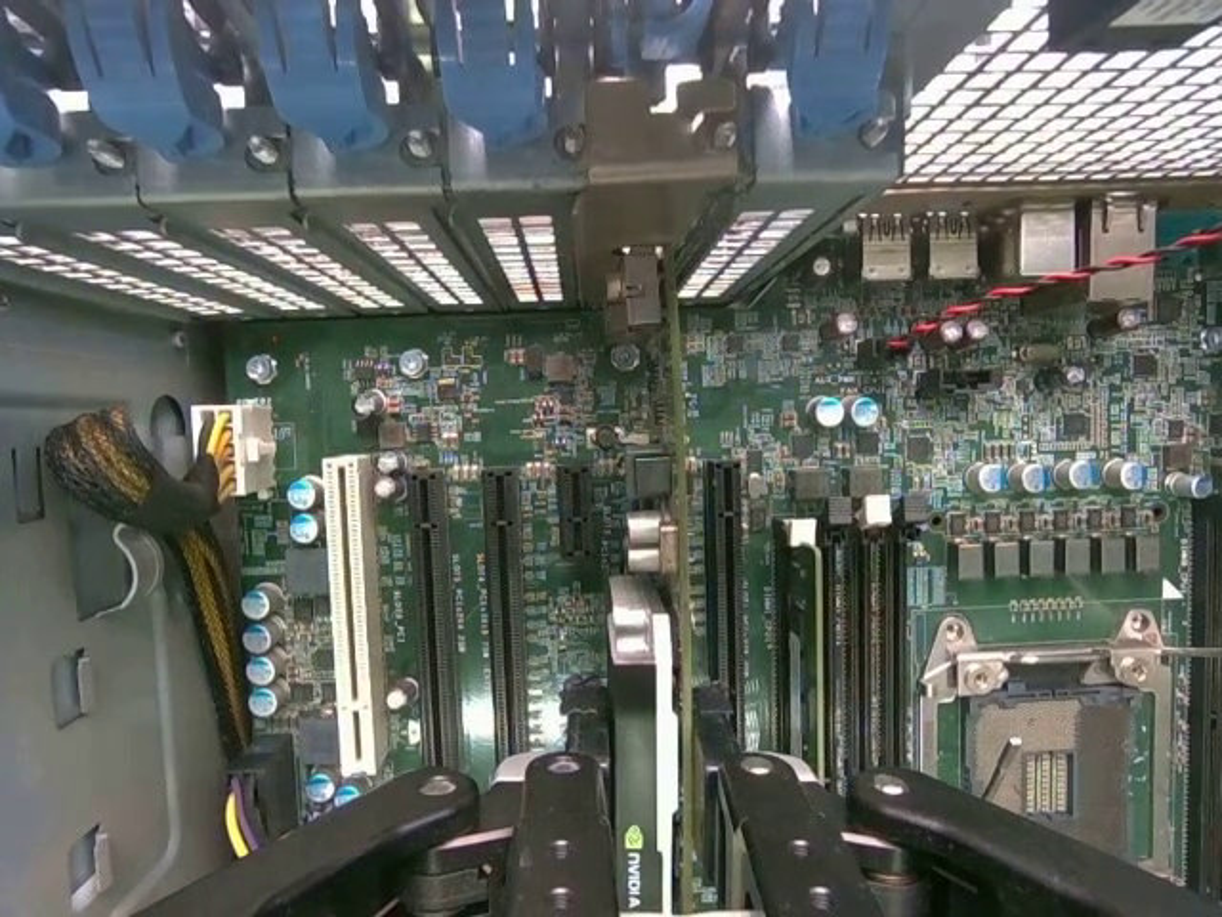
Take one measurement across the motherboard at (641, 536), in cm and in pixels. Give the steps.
Actual span ≈ 27.4 cm
Opposite edges: (240, 516), (1192, 564)
Span in pixels = √((1192 - 240)² + (564 - 516)²) = 953 px
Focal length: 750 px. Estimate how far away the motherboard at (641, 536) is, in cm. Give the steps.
Depth = focal length × actual span / span in pixels = 750 × 27.4 / 953 = 21.6 cm
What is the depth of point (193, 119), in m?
0.09
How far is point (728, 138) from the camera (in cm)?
9.8
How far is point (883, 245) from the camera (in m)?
0.19
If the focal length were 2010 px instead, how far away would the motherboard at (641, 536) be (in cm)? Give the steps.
Depth = focal length × actual span / span in pixels = 2010 × 27.4 / 953 = 57.8 cm
